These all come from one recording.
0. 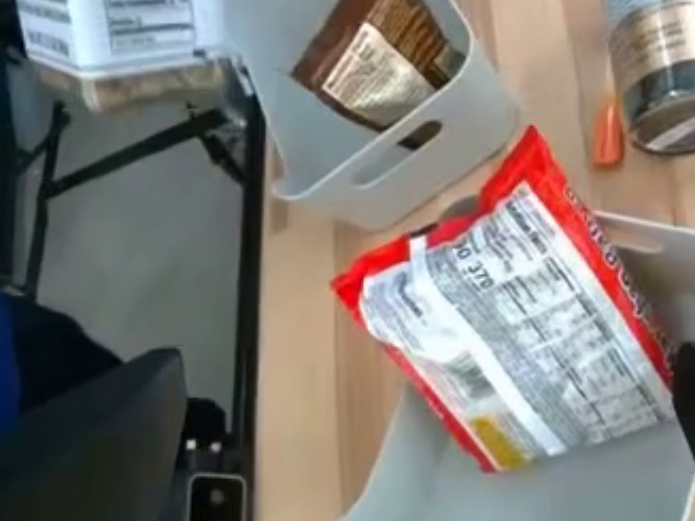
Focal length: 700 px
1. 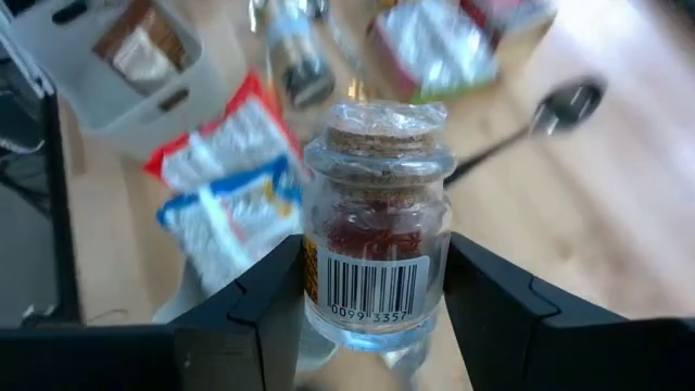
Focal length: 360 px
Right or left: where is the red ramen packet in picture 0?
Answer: right
